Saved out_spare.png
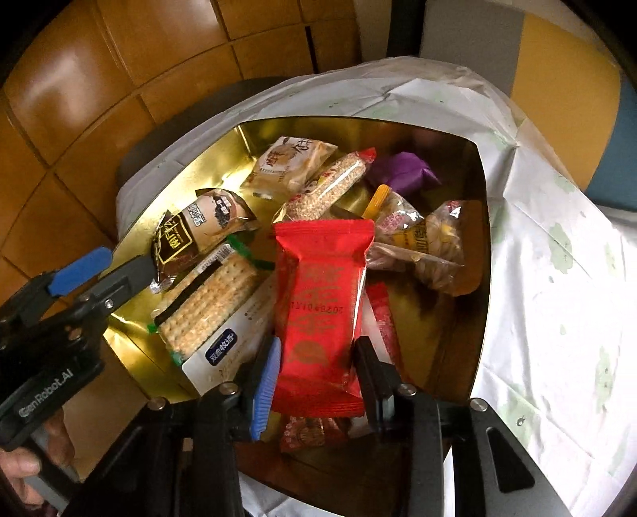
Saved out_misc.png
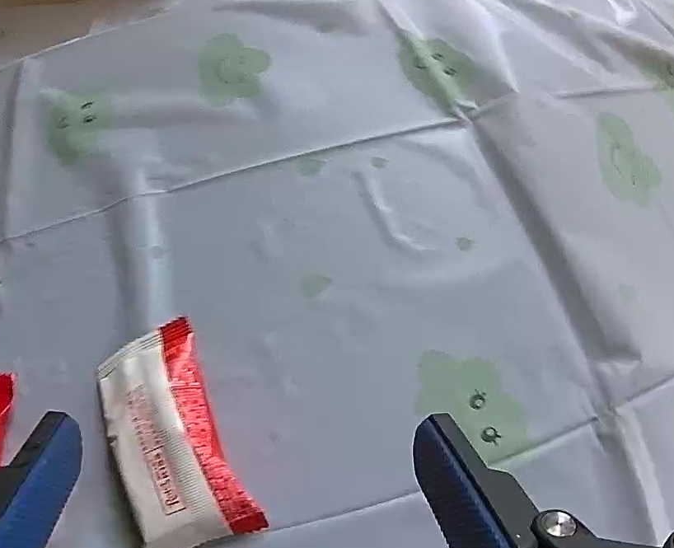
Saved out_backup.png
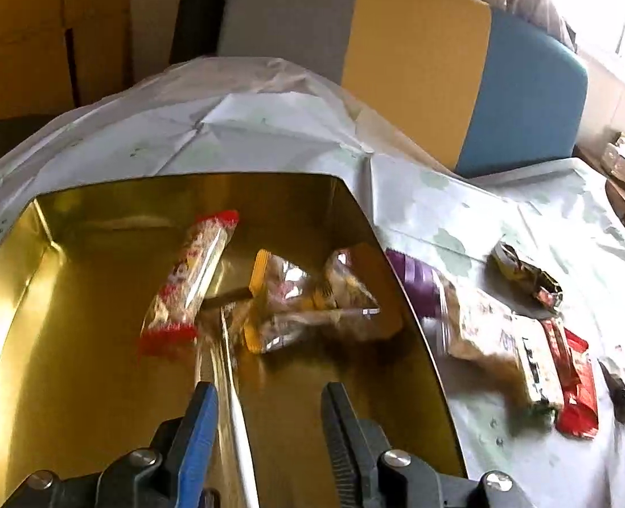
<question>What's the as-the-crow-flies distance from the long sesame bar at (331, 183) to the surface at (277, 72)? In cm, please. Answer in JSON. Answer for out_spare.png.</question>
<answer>{"value_cm": 99.8}</answer>
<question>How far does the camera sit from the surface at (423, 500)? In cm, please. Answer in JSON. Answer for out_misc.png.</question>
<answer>{"value_cm": 16.9}</answer>
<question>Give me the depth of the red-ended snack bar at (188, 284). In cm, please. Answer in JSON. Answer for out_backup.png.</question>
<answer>{"value_cm": 20.3}</answer>
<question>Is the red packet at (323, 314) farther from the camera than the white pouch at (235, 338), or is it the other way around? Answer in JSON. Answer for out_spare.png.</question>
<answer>{"value": "white pouch"}</answer>
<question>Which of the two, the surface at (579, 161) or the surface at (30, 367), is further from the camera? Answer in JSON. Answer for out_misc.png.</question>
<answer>{"value": "surface at (579, 161)"}</answer>
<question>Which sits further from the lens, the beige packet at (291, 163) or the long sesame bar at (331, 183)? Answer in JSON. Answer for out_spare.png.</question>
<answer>{"value": "beige packet"}</answer>
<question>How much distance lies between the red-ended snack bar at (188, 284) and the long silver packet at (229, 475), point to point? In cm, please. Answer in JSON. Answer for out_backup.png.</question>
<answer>{"value_cm": 11.5}</answer>
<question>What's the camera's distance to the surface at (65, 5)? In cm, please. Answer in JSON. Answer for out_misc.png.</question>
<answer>{"value_cm": 59.7}</answer>
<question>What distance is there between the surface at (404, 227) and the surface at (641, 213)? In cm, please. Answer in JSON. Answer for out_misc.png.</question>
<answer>{"value_cm": 13.1}</answer>
